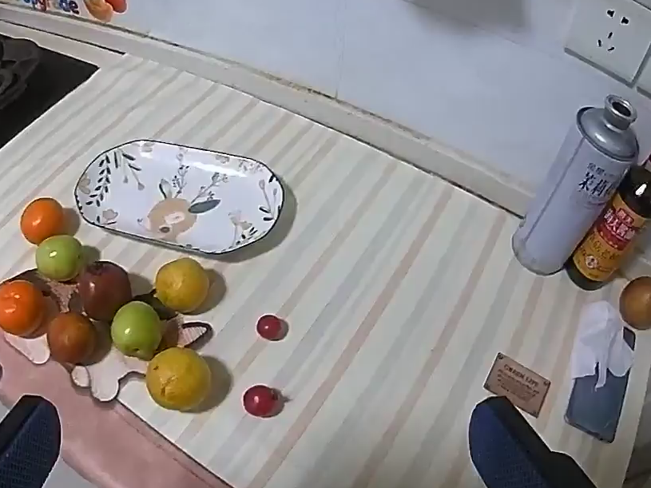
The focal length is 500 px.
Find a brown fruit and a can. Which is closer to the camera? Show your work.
Brown fruit: pixel (105, 287), depth ≈ 51.0 cm
Can: pixel (597, 149), depth ≈ 40.0 cm
Comparison: 40.0 < 51.0
Closer to the camera: can
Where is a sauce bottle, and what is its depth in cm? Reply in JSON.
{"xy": [637, 200], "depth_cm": 41.9}
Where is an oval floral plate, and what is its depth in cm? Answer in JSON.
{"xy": [185, 196], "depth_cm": 64.0}
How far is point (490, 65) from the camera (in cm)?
49.8
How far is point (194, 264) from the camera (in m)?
0.533
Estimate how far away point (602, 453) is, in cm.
43.0
